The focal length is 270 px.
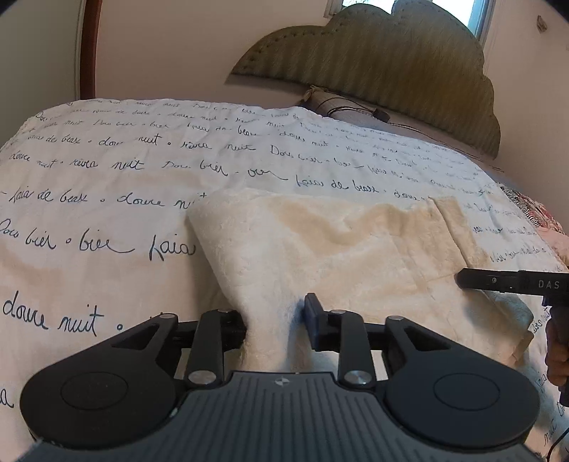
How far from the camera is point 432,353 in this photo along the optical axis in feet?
0.212

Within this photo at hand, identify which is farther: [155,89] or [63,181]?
[155,89]

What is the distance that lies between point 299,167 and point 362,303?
22.9 centimetres

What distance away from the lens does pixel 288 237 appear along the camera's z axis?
0.581ft

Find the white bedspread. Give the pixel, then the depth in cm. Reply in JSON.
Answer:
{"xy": [107, 171], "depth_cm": 24.3}

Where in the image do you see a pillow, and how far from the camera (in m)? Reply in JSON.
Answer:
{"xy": [325, 102], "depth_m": 1.023}

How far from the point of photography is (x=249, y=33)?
0.961 metres

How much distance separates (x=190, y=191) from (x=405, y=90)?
148.6 cm

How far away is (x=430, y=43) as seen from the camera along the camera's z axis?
101.1 cm

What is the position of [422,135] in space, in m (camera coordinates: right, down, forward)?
(0.646, -0.472, 1.034)

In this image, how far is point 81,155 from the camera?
253mm

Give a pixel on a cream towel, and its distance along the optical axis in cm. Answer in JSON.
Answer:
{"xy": [338, 249], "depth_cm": 19.5}

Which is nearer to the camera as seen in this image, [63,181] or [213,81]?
[63,181]

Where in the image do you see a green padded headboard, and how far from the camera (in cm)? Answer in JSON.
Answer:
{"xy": [373, 71], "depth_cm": 113.5}

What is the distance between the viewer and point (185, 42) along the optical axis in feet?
3.034

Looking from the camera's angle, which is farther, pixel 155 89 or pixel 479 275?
pixel 155 89

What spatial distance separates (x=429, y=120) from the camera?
136.9cm

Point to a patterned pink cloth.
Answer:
(541, 217)

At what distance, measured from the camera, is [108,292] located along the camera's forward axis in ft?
0.491

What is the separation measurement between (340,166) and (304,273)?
0.862 ft

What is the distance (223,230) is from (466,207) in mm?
467

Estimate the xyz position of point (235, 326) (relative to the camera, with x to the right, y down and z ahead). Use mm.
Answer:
(-20, 38, 110)
